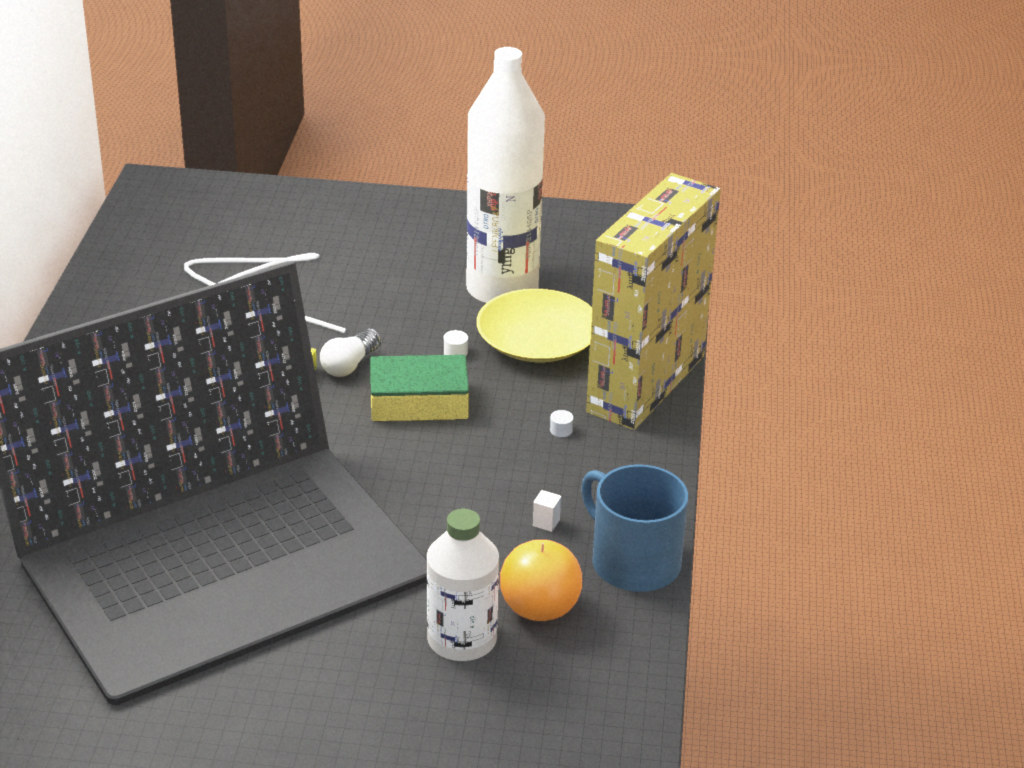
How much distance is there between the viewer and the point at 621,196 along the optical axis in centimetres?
421.2

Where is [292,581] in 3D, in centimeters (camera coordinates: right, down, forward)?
(-21.5, 19.3, 186.2)

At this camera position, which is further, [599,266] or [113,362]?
[599,266]

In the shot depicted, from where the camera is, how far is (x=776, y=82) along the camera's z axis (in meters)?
4.678

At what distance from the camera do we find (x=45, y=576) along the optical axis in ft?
6.101

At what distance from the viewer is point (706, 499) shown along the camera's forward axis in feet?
11.030

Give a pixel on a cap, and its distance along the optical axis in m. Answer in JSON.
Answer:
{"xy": [561, 423], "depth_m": 2.068}

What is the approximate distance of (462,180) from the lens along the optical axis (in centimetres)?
425.3

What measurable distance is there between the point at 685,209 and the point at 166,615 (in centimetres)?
69.4

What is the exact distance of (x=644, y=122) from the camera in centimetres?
449.4

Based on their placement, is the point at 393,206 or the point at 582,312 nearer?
the point at 582,312

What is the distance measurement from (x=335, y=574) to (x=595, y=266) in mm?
427

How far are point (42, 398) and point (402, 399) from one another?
1.333 feet

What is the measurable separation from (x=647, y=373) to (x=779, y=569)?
1230 mm

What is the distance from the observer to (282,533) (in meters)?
1.918

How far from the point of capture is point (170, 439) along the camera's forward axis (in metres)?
1.934

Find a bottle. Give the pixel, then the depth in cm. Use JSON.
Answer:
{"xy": [462, 590], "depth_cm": 174.3}

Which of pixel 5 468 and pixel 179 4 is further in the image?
pixel 179 4

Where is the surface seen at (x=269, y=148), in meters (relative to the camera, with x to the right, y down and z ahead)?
(-0.528, -0.512, 4.137)
